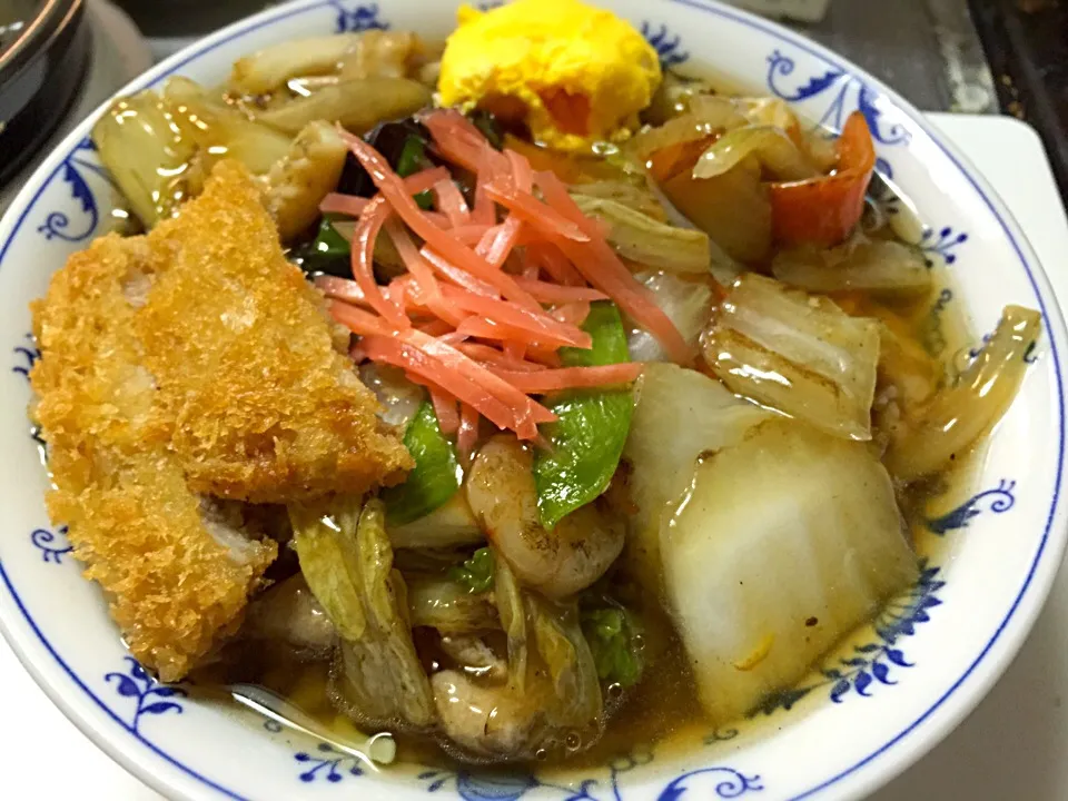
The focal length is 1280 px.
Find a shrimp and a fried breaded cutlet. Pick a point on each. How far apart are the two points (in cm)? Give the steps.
Shrimp: at (525, 528), depth ≈ 23.3 cm
Fried breaded cutlet: at (191, 417), depth ≈ 23.0 cm
Offset across the image ≈ 6.3 cm
Depth offset = 23.3 - 23.0 = 0.3 cm
Total distance = √(offset across the image² + depth offset²) = √(6.3² + 0.3²) = 6.3 cm
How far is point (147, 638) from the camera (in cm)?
22.6
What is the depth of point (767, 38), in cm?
31.7
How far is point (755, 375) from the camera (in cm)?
25.8
